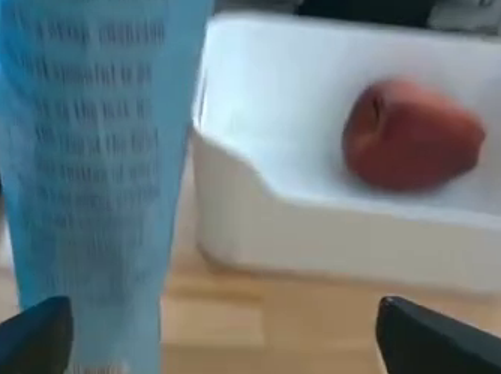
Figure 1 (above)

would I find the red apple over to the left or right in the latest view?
right

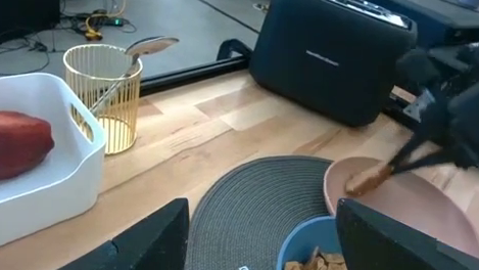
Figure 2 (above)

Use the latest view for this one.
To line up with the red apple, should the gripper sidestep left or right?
left

